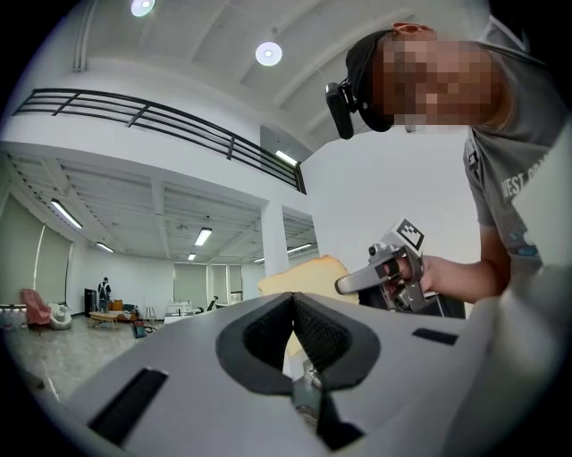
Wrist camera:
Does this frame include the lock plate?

no

From this vantage point, how far off is the spot at 302,177 (centimeters)? Reply in plain English.

The spot at 302,177 sits 299 cm from the camera.

Tell me how far into the scene the bread sits, measured from the camera. I need it in centimeters. Reply in plain English. It may not be in the frame, in which case answer 'skip'.

The range from the camera to the bread is 21 cm.

